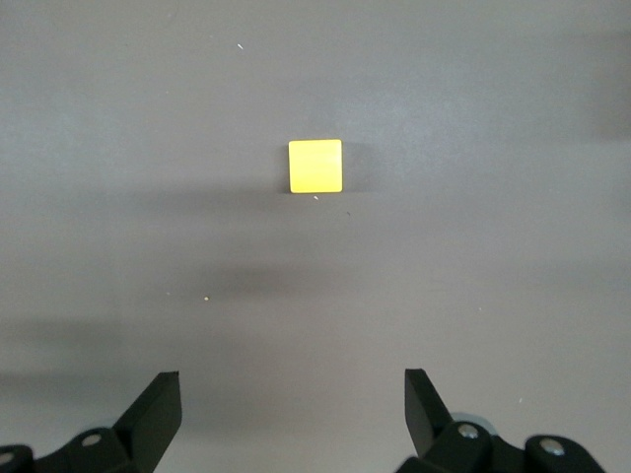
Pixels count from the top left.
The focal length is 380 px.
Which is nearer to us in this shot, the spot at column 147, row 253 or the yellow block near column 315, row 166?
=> The yellow block near column 315, row 166
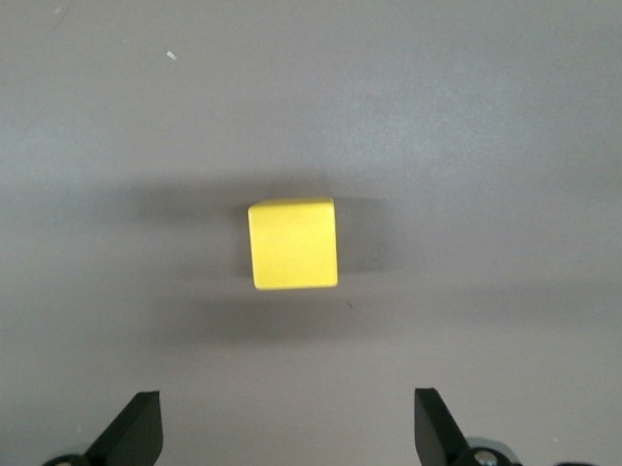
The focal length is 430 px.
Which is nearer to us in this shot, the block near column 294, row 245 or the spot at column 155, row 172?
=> The block near column 294, row 245
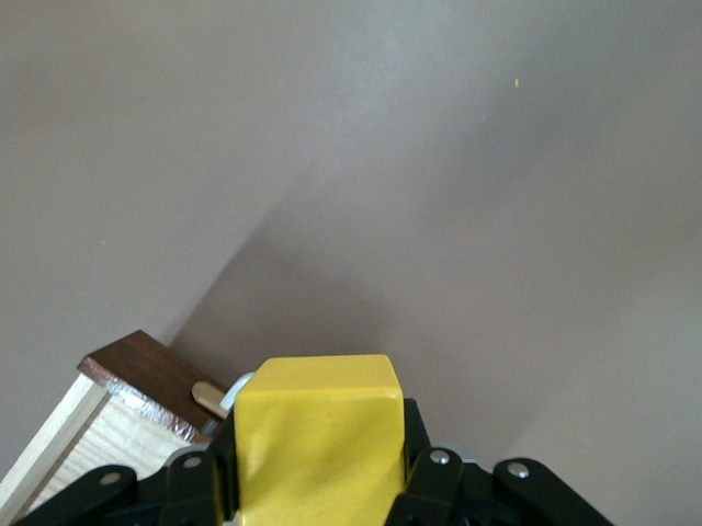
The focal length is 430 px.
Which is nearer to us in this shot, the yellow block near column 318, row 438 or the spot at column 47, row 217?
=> The yellow block near column 318, row 438
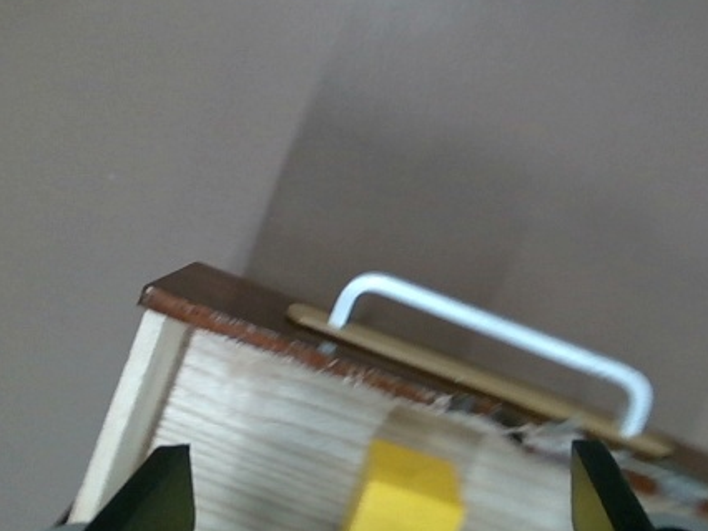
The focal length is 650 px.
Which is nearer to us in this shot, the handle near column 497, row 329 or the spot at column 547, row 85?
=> The handle near column 497, row 329
